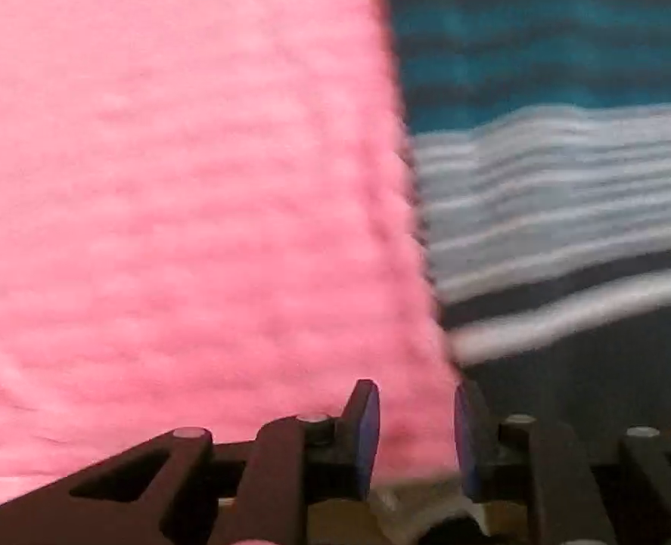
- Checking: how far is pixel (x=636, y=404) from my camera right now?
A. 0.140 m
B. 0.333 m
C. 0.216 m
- C
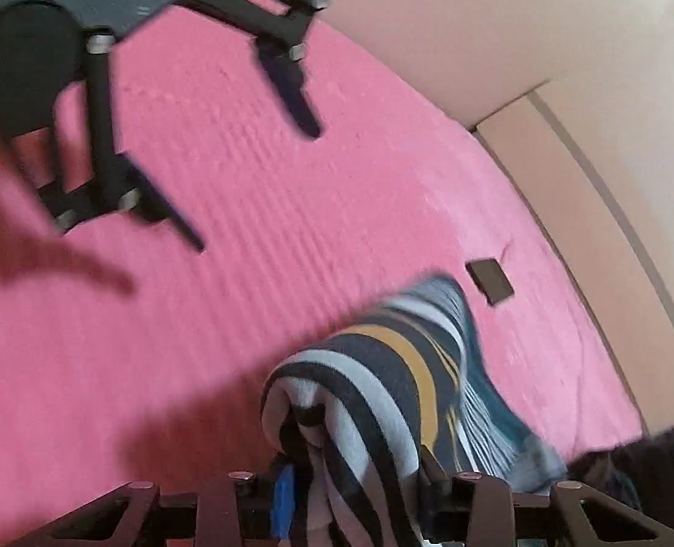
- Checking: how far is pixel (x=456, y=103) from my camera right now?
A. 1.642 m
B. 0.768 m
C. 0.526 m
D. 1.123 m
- A
